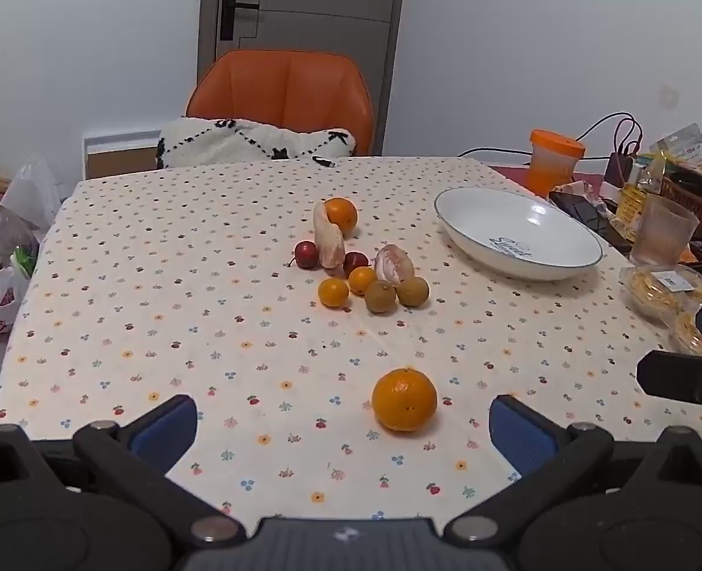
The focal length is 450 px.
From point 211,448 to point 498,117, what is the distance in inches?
57.49

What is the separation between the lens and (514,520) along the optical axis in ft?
0.20

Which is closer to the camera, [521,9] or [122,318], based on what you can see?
[122,318]

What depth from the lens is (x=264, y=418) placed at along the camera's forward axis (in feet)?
0.88

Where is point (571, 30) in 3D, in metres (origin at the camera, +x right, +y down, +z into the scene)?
(0.642, -0.747, 1.026)

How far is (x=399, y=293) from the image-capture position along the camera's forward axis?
38.4 cm

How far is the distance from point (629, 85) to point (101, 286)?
121.7cm

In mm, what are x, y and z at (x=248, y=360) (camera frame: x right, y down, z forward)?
(-73, 53, 309)

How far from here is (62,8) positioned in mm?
1201

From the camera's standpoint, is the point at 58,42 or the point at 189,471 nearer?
the point at 189,471

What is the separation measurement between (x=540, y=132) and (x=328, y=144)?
507 mm

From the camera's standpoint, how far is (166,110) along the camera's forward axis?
5.371ft

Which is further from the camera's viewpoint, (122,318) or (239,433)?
(122,318)

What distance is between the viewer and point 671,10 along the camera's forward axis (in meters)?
0.71

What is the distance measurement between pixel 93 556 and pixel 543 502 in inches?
2.80

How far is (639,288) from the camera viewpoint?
0.41 metres

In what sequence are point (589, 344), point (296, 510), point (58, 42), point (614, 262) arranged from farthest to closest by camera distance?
1. point (58, 42)
2. point (614, 262)
3. point (589, 344)
4. point (296, 510)

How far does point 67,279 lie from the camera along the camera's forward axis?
1.187 ft

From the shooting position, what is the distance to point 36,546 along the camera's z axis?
0.04 m

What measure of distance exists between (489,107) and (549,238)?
1079 mm

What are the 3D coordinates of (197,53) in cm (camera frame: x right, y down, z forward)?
(-62.4, -94.8, 156.4)

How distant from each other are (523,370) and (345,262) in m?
0.18

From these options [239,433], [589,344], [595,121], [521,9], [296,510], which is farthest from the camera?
[521,9]
